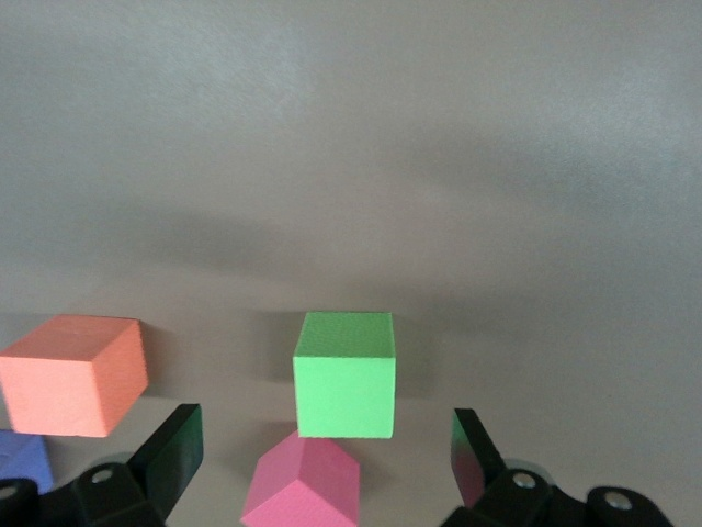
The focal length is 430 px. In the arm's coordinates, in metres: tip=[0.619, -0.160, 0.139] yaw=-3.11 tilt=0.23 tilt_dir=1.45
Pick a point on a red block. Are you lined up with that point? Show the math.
Red block: pixel (302, 484)
Spot straight below the gripper: (346, 291)
Offset right in the picture ~ -0.031 m
Offset up in the picture ~ -0.120 m
Picture right, in the arm's axes = (cos(yaw), sin(yaw)) = (cos(-3.11), sin(-3.11)) = (-1.000, -0.032)
Picture up, in the arm's axes = (-sin(yaw), cos(yaw)) = (0.032, -1.000)
Move = offset right * picture right + offset up * picture up = -0.031 * (-1.000, -0.032) + (-0.120) * (0.032, -1.000) = (0.027, 0.121) m
New position = tip + move = (0.619, -0.160) + (0.027, 0.121) = (0.646, -0.039) m
Distance to move = sqrt(0.027**2 + 0.121**2) = 0.124 m
Lined up (within 0.02 m)? 0.124 >= 0.02, so no
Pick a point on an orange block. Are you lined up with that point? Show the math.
Orange block: pixel (75, 373)
Spot straight below the gripper: (346, 291)
Offset right in the picture ~ -0.169 m
Offset up in the picture ~ -0.032 m
Picture right, in the arm's axes = (cos(yaw), sin(yaw)) = (cos(-3.11), sin(-3.11)) = (-1.000, -0.032)
Picture up, in the arm's axes = (-sin(yaw), cos(yaw)) = (0.032, -1.000)
Move = offset right * picture right + offset up * picture up = -0.169 * (-1.000, -0.032) + (-0.032) * (0.032, -1.000) = (0.168, 0.037) m
New position = tip + move = (0.619, -0.160) + (0.168, 0.037) = (0.787, -0.123) m
Distance to move = sqrt(0.168**2 + 0.037**2) = 0.172 m
Lined up (within 0.02 m)? 0.172 >= 0.02, so no
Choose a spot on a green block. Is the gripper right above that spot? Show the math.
Green block: pixel (344, 373)
Spot straight below the gripper: (346, 291)
Offset right in the picture ~ 0.001 m
Offset up in the picture ~ -0.027 m
Picture right, in the arm's axes = (cos(yaw), sin(yaw)) = (cos(-3.11), sin(-3.11)) = (-1.000, -0.032)
Picture up, in the arm's axes = (-sin(yaw), cos(yaw)) = (0.032, -1.000)
Move = offset right * picture right + offset up * picture up = 0.001 * (-1.000, -0.032) + (-0.027) * (0.032, -1.000) = (-0.002, 0.027) m
New position = tip + move = (0.619, -0.160) + (-0.002, 0.027) = (0.617, -0.133) m
Distance to move = sqrt((-0.002)**2 + 0.027**2) = 0.027 m
Lined up (within 0.02 m)? 0.027 >= 0.02, so no
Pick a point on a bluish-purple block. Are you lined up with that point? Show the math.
Bluish-purple block: pixel (22, 461)
Spot straight below the gripper: (346, 291)
Offset right in the picture ~ -0.267 m
Offset up in the picture ~ -0.141 m
Picture right, in the arm's axes = (cos(yaw), sin(yaw)) = (cos(-3.11), sin(-3.11)) = (-1.000, -0.032)
Picture up, in the arm's axes = (-sin(yaw), cos(yaw)) = (0.032, -1.000)
Move = offset right * picture right + offset up * picture up = -0.267 * (-1.000, -0.032) + (-0.141) * (0.032, -1.000) = (0.262, 0.150) m
New position = tip + move = (0.619, -0.160) + (0.262, 0.150) = (0.881, -0.010) m
Distance to move = sqrt(0.262**2 + 0.150**2) = 0.302 m
Lined up (within 0.02 m)? 0.302 >= 0.02, so no
